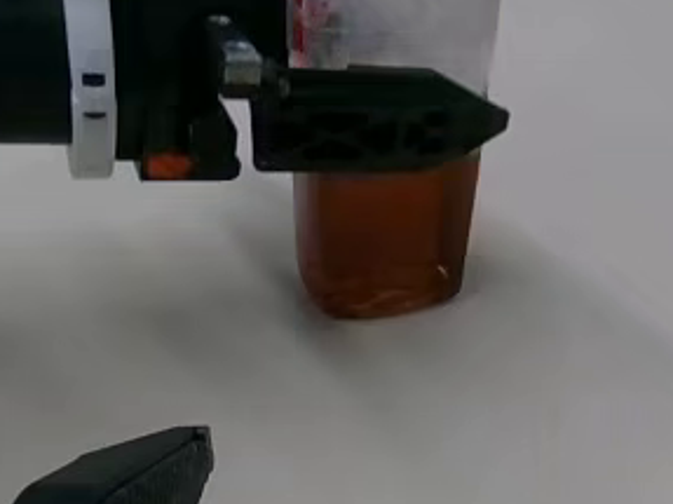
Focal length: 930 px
(1) distance camera the bottle located at [390, 17]
Use centimeters.
Solution: 26.3 centimeters
(2) How far is the amber drink located at [381, 237] from where the picture was taken? Use centimeters.
Solution: 30.4 centimeters
(3) Is the surface at [566, 301] less than 14 centimeters away from where the picture was taken? Reply YES or NO.
Solution: NO
(4) Compute the norm of the vector from the surface at [566, 409] to the bottle located at [390, 17]. Use centimeters.
Solution: 12.4 centimeters
(5) the depth at the surface at [102, 376]? Use centimeters.
Solution: 28.5 centimeters
